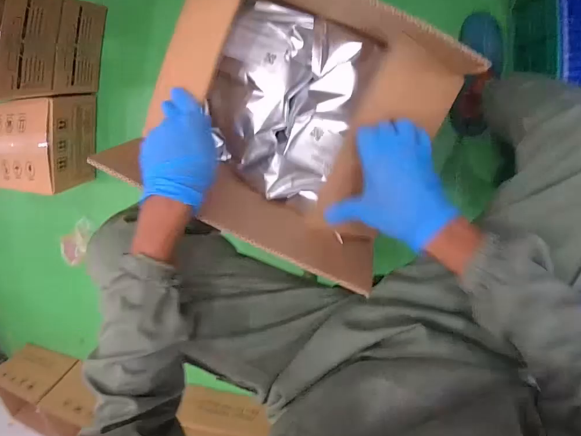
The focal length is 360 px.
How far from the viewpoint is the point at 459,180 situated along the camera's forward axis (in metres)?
0.720

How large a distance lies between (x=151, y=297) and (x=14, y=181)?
0.780 m

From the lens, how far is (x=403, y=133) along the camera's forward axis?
0.347 meters

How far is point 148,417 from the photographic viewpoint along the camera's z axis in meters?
0.272

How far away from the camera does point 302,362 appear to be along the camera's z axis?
0.394 meters

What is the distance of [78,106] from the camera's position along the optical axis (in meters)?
0.770

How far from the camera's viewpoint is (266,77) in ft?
1.437

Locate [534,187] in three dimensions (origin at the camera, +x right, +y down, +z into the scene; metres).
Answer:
(0.262, -0.037, 0.318)

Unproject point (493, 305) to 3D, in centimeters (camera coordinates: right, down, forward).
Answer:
(17.7, 7.5, 26.9)

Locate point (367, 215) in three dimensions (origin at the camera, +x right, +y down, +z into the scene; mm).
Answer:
(78, -3, 357)

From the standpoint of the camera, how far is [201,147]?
1.127 ft

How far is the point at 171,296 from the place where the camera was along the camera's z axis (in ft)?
1.029

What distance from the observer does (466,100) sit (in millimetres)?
665

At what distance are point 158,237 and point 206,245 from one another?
10.5 cm

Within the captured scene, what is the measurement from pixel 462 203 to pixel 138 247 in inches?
26.06
